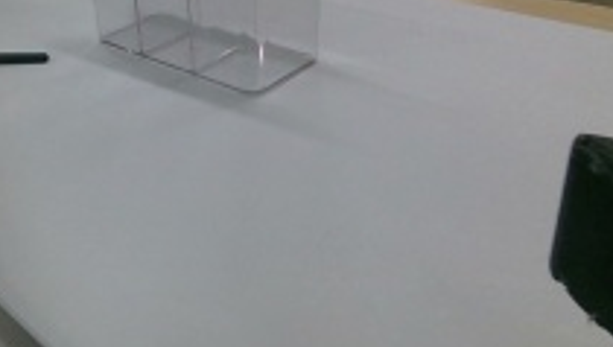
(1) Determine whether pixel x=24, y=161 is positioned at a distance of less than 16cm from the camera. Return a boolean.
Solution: false
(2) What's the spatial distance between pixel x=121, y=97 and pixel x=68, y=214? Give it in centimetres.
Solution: It comes to 9.4cm.
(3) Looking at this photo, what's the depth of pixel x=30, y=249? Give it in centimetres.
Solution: Somewhere near 21.9cm.
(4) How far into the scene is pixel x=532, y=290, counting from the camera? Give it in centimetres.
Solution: Estimated at 21.6cm.
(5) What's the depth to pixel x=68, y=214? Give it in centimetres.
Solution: About 23.6cm from the camera.
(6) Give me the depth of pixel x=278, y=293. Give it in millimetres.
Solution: Looks like 209mm.
